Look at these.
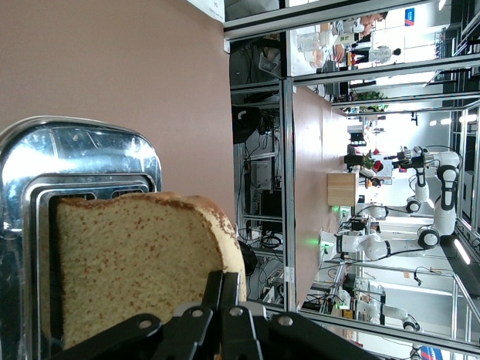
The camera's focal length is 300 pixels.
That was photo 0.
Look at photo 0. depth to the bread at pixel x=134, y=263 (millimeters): 184
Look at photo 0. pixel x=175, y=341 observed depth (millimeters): 94
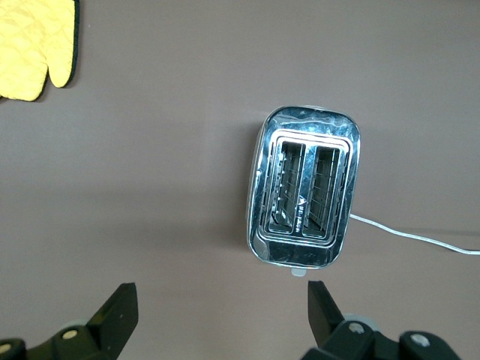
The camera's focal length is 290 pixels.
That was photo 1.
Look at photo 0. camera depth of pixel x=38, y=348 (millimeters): 194
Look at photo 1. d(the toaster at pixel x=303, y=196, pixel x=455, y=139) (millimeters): 412
